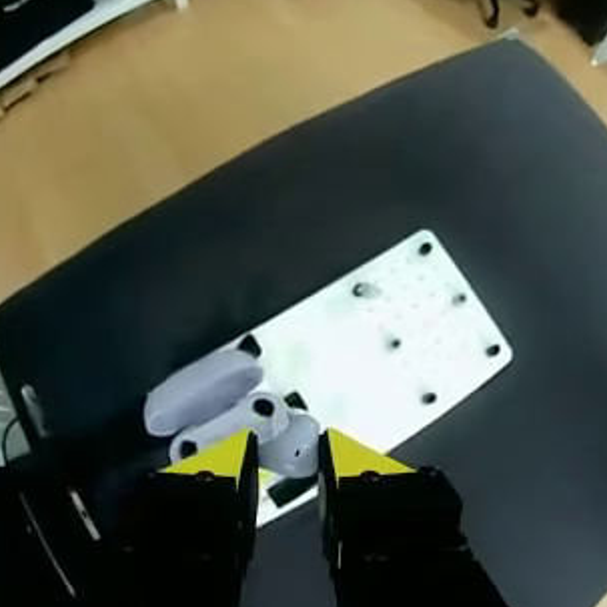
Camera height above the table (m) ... 0.39
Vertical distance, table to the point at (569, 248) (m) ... 0.00
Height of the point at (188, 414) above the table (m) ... 0.24
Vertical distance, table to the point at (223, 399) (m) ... 0.23
